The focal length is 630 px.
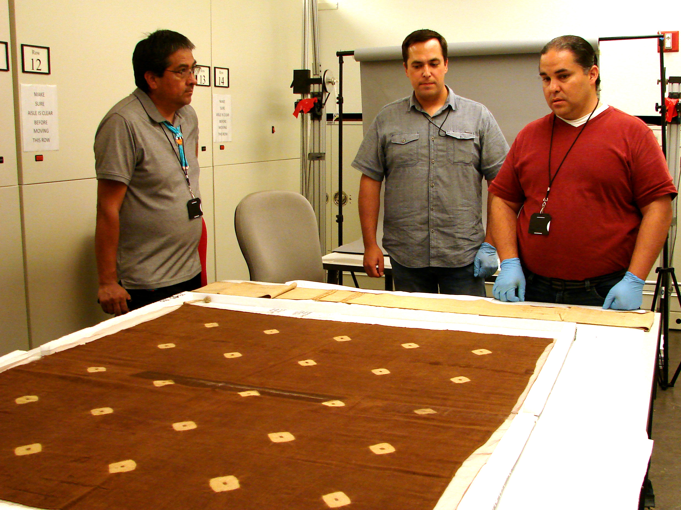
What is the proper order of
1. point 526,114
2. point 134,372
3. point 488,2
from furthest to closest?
point 488,2, point 526,114, point 134,372

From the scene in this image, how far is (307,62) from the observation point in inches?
172

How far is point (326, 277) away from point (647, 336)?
7.54 ft

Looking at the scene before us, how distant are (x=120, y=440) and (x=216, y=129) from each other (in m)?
3.08

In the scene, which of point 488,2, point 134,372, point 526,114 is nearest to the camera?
point 134,372

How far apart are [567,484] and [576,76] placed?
1.30m

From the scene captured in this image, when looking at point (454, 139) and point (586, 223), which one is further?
point (454, 139)

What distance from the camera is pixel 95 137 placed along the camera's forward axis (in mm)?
2082

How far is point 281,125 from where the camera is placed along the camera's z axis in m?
4.58

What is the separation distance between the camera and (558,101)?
1.81m

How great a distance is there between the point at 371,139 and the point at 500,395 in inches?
64.1

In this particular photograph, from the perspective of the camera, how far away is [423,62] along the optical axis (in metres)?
2.36

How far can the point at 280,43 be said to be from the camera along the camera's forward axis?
451 centimetres

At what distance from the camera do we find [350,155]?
4910 millimetres

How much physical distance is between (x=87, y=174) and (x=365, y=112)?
167 centimetres

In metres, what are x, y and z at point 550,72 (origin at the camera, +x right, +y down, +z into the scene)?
(0.60, -0.53, 1.82)

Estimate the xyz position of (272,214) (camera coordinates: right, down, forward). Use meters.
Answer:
(-0.28, -0.17, 2.62)

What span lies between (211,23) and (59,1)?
3.99 ft

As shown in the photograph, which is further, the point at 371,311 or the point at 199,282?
the point at 199,282

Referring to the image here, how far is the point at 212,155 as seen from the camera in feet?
12.5

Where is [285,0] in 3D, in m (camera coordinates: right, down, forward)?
(-0.40, -1.83, 4.55)

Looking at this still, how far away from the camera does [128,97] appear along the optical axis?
215 centimetres

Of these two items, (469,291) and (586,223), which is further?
(469,291)
